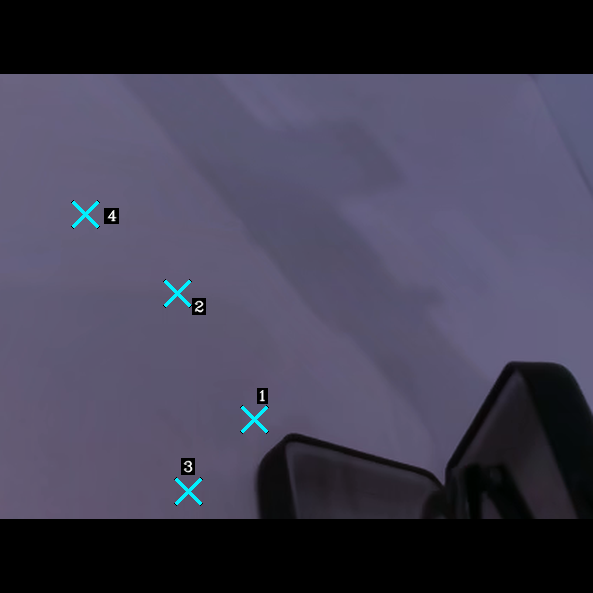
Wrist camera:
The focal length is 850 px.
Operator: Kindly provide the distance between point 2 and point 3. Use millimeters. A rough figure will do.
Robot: 68 millimeters
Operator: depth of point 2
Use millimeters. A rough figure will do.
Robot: 269 millimeters
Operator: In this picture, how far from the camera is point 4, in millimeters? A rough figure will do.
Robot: 265 millimeters
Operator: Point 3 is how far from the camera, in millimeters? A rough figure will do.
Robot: 227 millimeters
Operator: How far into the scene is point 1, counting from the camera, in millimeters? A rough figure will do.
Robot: 258 millimeters
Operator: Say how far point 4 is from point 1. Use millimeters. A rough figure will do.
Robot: 83 millimeters
